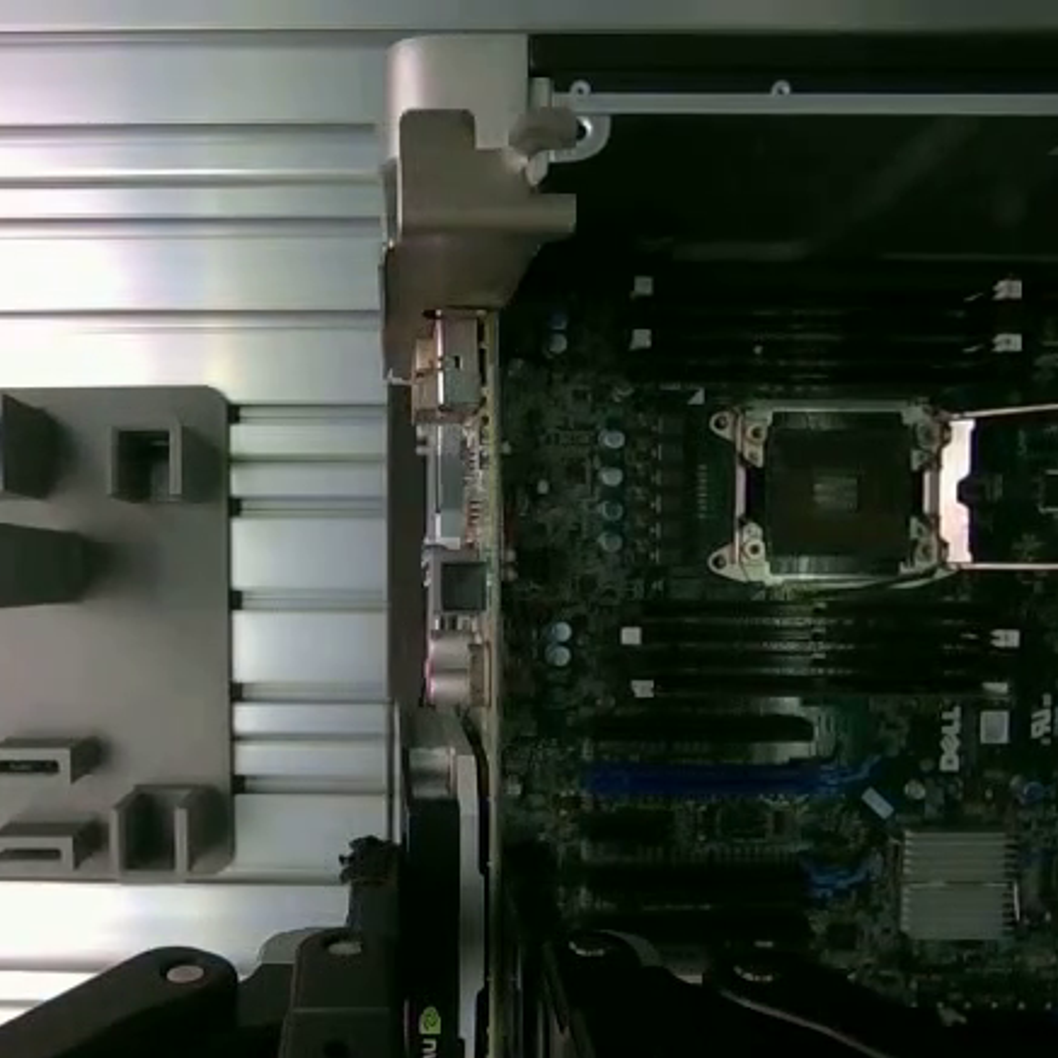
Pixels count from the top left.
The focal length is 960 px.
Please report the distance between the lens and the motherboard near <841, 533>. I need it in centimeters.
approx. 38.4 centimeters

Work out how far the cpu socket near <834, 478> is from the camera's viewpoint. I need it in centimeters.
approx. 38.3 centimeters

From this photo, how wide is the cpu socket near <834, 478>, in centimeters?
approx. 7.9 centimeters

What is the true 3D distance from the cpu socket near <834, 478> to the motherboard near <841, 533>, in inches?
approx. 0.9 inches

